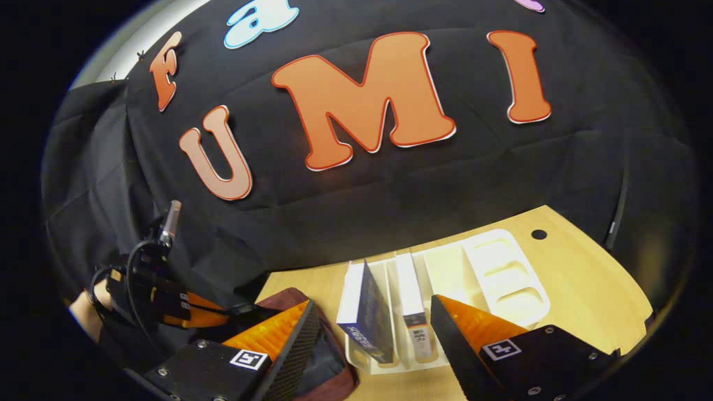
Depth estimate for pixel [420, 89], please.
0.415 m

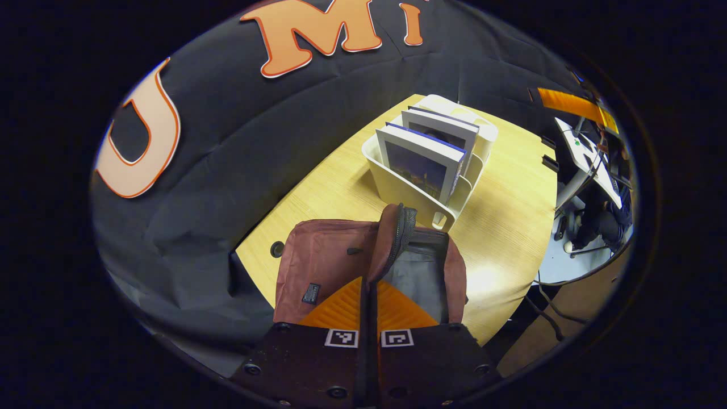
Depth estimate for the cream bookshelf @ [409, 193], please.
0.361 m

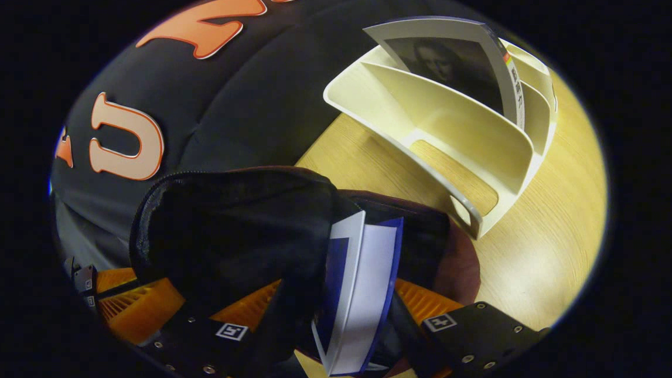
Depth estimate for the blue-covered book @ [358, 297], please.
0.093 m

